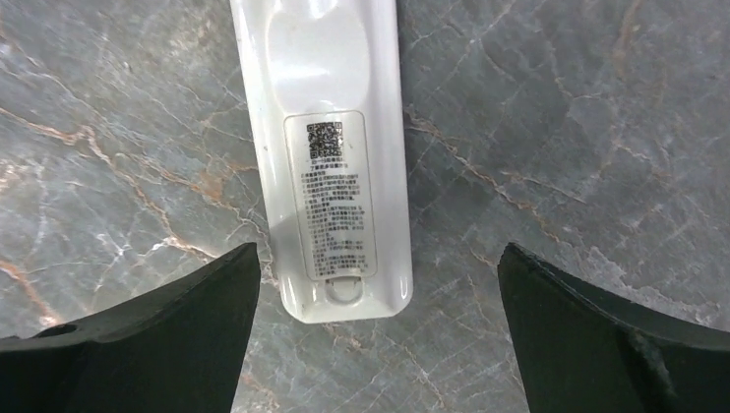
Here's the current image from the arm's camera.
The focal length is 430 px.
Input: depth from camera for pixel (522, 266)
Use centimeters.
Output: 12.2 cm
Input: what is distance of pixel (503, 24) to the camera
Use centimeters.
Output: 14.0 cm
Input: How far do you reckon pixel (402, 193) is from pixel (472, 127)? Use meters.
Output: 0.036 m
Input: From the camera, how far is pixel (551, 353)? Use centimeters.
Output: 10.1 cm
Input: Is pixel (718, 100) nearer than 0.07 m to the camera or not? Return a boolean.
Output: False
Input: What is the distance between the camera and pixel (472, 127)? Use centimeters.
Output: 15.1 cm
